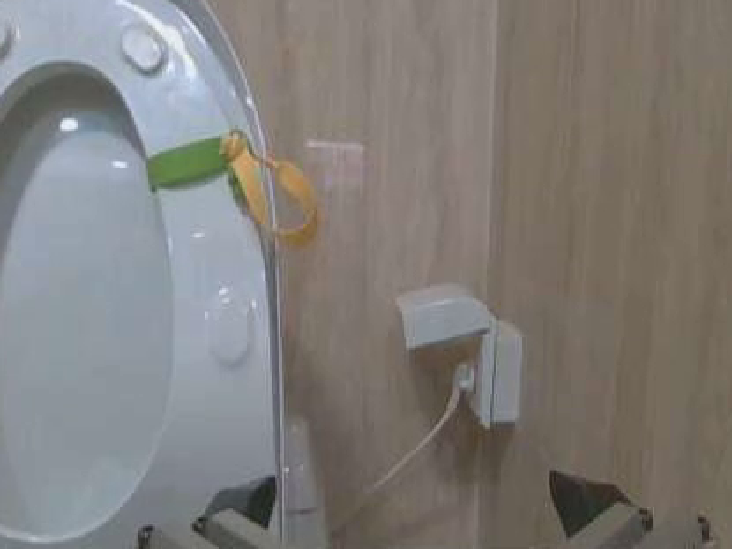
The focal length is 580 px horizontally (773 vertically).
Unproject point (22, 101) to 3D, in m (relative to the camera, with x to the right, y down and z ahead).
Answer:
(-0.303, -0.113, 0.524)

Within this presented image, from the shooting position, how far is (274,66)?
814 mm

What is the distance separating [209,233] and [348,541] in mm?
473

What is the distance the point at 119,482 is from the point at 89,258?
0.504 feet

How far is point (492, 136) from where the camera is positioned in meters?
0.846

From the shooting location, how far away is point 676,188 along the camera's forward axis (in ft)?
1.431

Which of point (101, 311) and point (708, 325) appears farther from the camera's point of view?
point (101, 311)

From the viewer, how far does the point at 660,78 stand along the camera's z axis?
46.1cm

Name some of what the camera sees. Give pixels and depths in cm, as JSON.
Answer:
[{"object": "lid", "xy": [44, 311], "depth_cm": 52.2}]

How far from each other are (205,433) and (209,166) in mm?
167

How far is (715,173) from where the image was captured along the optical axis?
393 millimetres

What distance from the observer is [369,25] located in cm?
82.7

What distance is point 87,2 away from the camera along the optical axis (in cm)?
53.3

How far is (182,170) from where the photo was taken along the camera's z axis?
0.489 meters

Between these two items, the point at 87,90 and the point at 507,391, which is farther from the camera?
the point at 507,391

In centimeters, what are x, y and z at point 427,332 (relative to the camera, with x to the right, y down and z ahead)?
(7.6, 5.5, 70.2)

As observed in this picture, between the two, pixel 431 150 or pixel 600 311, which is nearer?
pixel 600 311

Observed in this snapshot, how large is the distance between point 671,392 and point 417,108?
0.500 metres
